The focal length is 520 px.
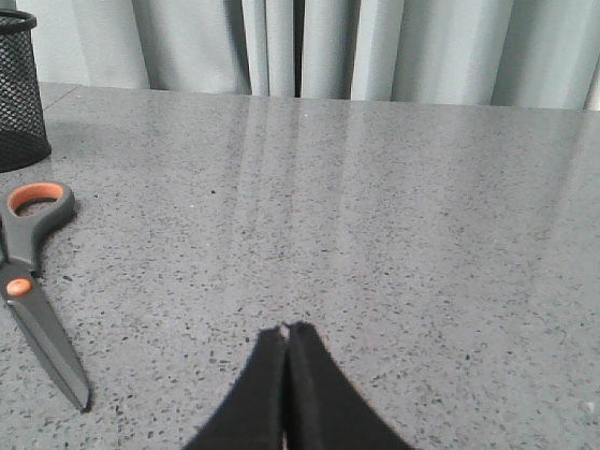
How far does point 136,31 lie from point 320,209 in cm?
36.8

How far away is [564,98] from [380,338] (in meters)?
0.499

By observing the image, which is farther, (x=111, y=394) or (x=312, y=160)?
(x=312, y=160)

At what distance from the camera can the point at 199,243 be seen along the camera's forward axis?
0.296 metres

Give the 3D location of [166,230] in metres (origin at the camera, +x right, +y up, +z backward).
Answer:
(-0.078, -0.003, -0.308)

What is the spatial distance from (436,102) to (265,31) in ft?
0.711

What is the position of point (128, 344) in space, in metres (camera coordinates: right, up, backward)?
(-0.072, -0.050, -0.220)

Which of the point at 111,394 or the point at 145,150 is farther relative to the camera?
the point at 145,150

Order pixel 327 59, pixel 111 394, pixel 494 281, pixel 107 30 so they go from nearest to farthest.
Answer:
pixel 111 394 → pixel 494 281 → pixel 107 30 → pixel 327 59

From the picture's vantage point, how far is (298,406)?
0.083 metres

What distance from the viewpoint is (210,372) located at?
210 millimetres

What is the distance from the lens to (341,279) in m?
0.272

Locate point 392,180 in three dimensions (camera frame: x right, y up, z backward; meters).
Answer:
(0.069, 0.033, -0.393)

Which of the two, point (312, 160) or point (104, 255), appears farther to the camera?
point (312, 160)

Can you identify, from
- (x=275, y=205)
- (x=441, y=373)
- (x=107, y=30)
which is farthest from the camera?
(x=107, y=30)

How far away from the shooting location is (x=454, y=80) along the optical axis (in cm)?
60.7

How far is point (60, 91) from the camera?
555 mm

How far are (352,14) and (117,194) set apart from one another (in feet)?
1.253

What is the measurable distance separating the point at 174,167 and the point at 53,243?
126 millimetres

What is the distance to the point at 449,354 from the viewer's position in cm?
22.7

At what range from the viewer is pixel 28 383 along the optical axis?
0.198 m

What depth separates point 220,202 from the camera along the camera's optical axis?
34.4 cm

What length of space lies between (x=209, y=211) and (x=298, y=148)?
0.138 m
